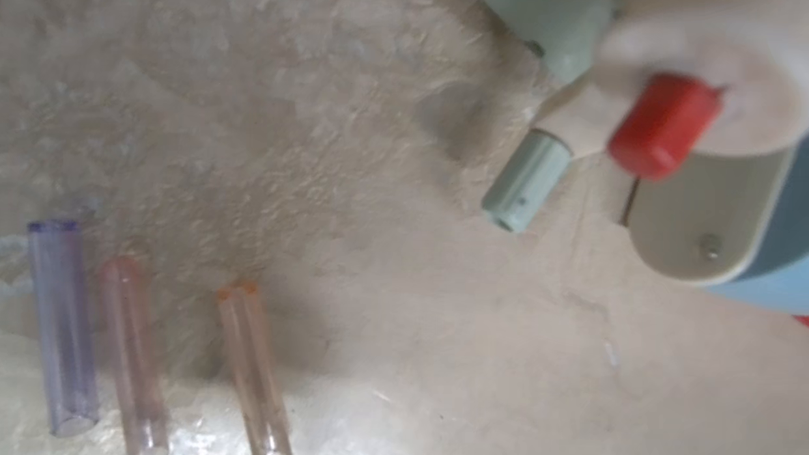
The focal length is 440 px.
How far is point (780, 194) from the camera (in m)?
0.088
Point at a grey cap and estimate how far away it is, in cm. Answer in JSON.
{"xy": [538, 165], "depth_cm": 9.2}
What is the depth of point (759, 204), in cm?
9.0
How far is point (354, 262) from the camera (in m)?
0.109
